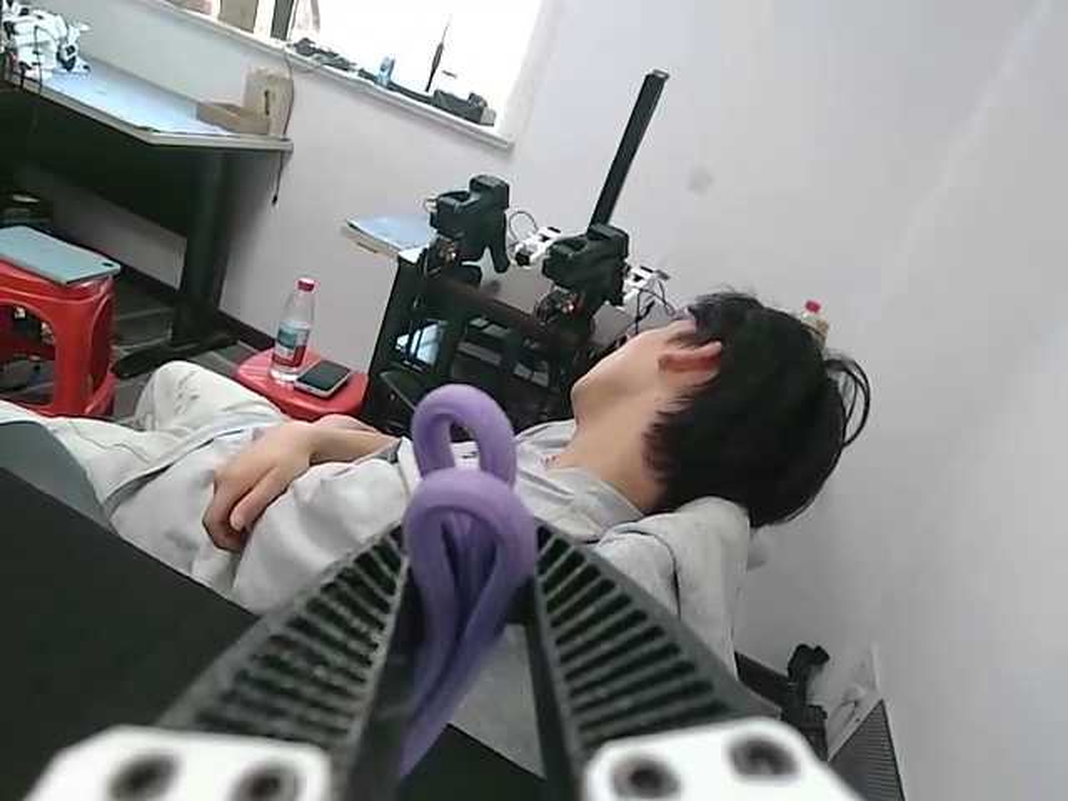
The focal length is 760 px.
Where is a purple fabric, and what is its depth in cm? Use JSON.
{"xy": [469, 526], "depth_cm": 11.8}
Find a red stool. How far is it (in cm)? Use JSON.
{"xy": [346, 399], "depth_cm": 157.6}
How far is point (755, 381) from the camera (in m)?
0.685
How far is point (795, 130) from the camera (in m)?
1.897
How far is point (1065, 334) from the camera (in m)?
1.198
